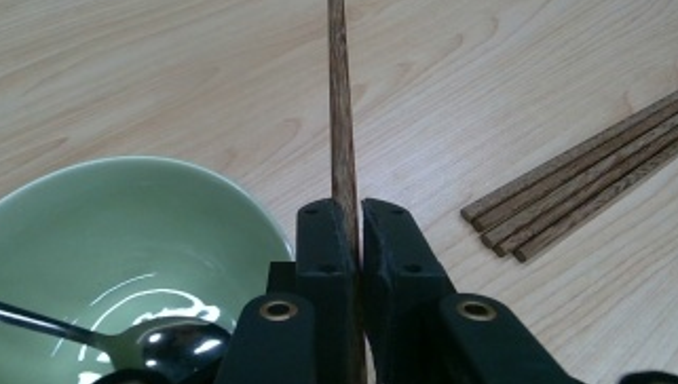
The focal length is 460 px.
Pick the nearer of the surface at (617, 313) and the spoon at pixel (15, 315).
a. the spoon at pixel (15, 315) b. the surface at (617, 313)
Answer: a
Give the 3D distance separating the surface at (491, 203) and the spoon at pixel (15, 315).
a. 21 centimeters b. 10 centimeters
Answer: a
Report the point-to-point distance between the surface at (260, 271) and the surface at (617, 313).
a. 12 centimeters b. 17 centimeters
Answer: b
